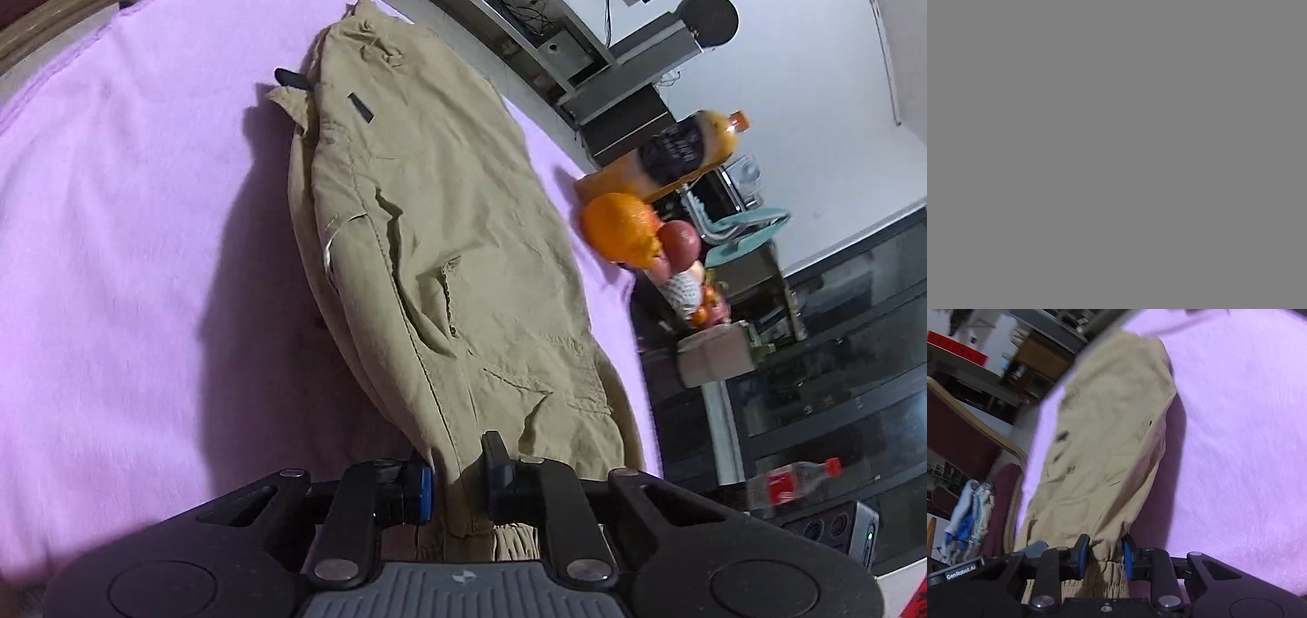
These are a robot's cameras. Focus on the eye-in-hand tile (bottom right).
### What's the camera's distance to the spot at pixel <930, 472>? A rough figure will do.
370 cm

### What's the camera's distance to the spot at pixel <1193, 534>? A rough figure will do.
18 cm

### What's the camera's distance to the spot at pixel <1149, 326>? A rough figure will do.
41 cm

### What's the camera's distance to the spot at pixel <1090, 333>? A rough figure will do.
204 cm

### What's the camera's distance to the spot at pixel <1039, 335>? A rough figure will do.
191 cm

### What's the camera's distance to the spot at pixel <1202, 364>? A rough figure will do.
25 cm

